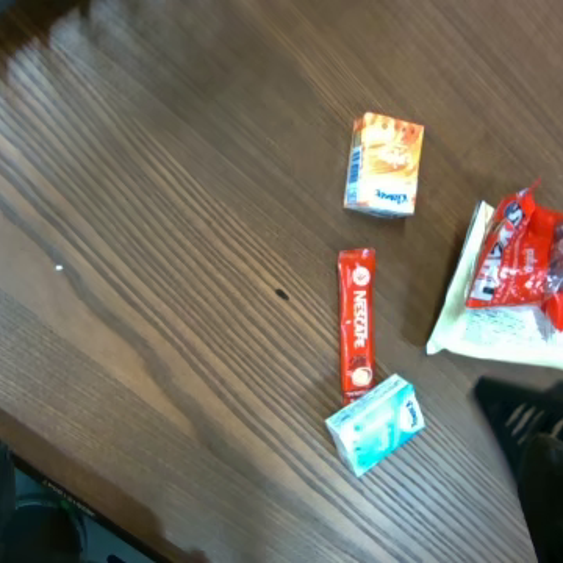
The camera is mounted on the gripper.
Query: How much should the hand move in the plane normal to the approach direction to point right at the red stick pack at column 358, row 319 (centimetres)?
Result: 7.5 cm to the right and 13.7 cm down.
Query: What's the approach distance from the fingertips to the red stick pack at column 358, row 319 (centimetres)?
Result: 28.8 cm.
